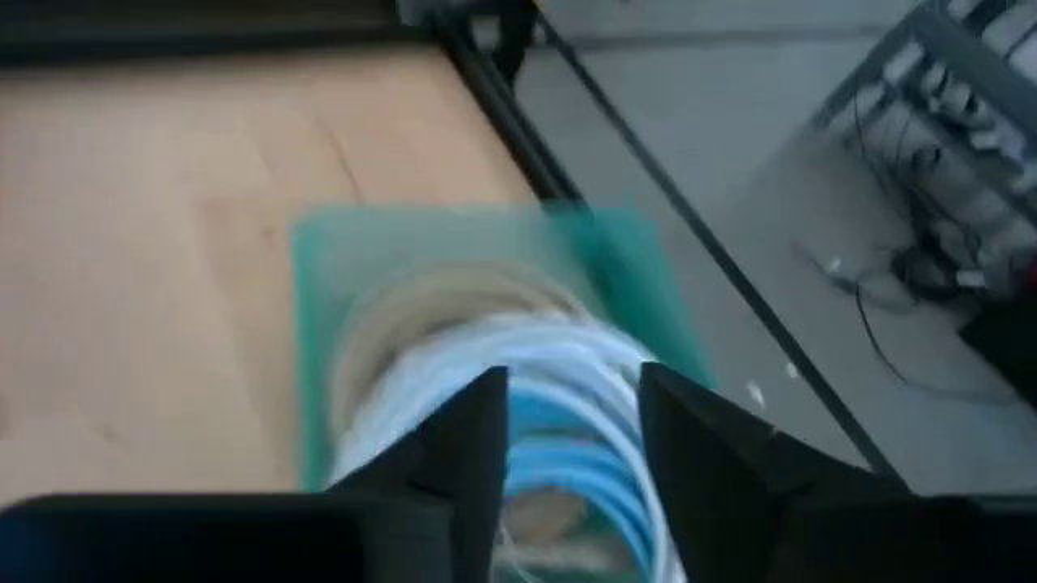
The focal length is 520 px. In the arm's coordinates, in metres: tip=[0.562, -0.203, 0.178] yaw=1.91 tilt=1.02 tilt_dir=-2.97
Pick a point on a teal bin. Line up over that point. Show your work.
Teal bin: pixel (326, 261)
Spot straight below the gripper: (454, 540)
Offset right in the image ≈ -0.082 m
Offset up in the image ≈ 0.130 m
Image right, in the arm's axes = (cos(yaw), sin(yaw)) = (cos(1.91), sin(1.91)) = (-0.333, 0.943)
Image up, in the arm's axes = (-sin(yaw), cos(yaw)) = (-0.943, -0.333)
Move = offset right × image right + offset up × image up = -0.082 × (-0.333, 0.943) + 0.130 × (-0.943, -0.333) = (-0.095, -0.121) m
New position = tip + move = (0.562, -0.203) + (-0.095, -0.121) = (0.467, -0.324) m
Distance to move = √((-0.095)² + (-0.121)²) = 0.154 m
Lined up before the move (within 0.02 m)? 0.154 ≥ 0.02, so no
